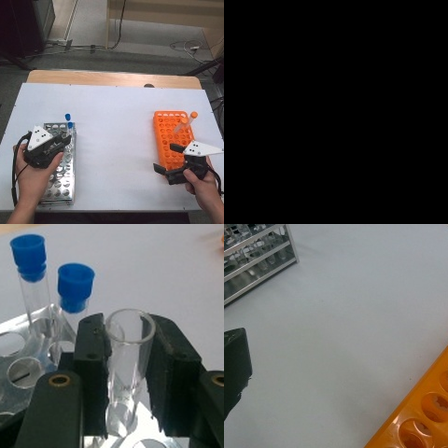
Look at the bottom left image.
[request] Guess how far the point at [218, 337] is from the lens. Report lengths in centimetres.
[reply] 28.2 cm
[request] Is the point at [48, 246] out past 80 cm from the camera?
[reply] no
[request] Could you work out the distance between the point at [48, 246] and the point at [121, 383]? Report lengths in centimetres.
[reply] 31.1 cm
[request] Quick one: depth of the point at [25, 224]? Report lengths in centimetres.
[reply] 43.7 cm
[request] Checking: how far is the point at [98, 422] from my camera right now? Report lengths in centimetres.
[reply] 8.5 cm
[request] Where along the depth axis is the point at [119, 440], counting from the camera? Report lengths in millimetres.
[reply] 105 mm
